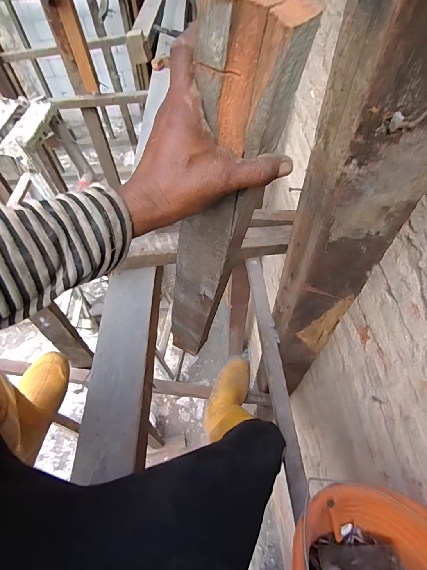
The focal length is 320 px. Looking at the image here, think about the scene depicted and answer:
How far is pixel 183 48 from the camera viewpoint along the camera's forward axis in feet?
0.769

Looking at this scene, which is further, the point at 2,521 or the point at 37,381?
the point at 37,381

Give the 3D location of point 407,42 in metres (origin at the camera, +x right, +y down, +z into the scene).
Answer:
(0.146, -0.184, 0.256)

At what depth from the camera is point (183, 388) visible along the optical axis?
1.037m

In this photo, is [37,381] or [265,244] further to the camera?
[265,244]

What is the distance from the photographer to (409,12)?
0.240 meters

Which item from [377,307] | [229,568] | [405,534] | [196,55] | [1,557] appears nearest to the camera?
[196,55]

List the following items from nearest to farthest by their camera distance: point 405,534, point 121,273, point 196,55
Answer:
1. point 196,55
2. point 405,534
3. point 121,273

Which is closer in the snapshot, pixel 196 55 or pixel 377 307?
pixel 196 55

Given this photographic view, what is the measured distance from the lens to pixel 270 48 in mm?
207

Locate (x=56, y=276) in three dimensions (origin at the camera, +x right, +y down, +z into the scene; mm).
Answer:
(-115, -6, 231)

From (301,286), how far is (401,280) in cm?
16.6

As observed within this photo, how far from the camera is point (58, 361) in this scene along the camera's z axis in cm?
68.5

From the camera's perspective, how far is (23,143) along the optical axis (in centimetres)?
98.6

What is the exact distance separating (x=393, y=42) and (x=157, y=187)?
0.685 ft

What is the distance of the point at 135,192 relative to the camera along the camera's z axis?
250 mm

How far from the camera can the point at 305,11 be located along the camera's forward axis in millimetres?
204

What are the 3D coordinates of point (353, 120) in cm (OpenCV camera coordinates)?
(13.0, -15.4, 31.2)

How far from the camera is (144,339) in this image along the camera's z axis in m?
0.673

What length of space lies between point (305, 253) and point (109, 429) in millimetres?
464

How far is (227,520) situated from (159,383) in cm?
61.6

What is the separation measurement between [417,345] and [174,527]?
441mm

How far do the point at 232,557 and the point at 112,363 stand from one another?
1.257 feet
